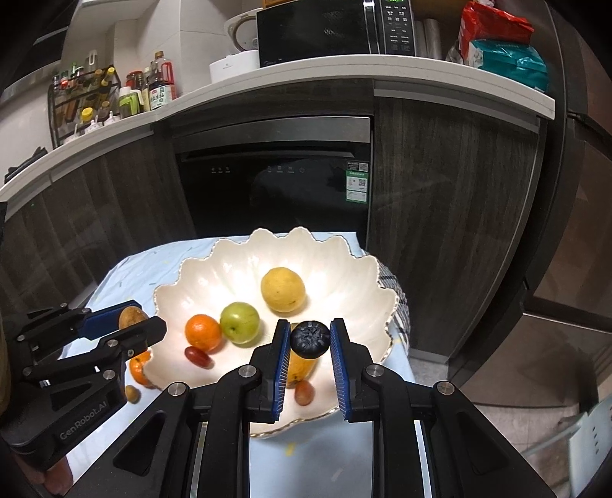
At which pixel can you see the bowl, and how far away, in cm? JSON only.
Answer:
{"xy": [344, 276], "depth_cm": 30.0}

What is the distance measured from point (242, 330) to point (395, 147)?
37.9 centimetres

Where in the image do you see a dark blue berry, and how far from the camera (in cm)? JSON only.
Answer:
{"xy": [310, 339], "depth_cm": 11.5}

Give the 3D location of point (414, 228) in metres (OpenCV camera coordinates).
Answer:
(0.212, -0.071, 0.440)

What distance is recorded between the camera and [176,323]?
0.257 metres

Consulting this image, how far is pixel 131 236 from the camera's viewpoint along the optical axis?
0.563 meters

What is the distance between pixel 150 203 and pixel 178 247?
0.993 feet

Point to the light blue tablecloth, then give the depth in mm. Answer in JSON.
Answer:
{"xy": [130, 276], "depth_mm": 384}

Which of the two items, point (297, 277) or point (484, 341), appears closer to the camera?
point (297, 277)

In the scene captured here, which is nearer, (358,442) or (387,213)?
(358,442)

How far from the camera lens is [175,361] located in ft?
0.713

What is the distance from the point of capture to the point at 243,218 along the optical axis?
629mm

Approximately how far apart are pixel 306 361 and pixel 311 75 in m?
0.429

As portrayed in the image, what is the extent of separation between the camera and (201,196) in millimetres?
652

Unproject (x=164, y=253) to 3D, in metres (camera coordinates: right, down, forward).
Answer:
(-0.314, -0.022, 0.441)

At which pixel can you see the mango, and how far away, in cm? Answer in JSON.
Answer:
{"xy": [300, 368], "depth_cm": 20.5}

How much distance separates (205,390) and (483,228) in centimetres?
49.3

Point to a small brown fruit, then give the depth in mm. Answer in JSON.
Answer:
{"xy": [132, 393], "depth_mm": 190}

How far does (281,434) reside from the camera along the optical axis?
180mm

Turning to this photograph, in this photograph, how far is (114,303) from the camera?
322mm

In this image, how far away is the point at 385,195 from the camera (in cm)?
42.9
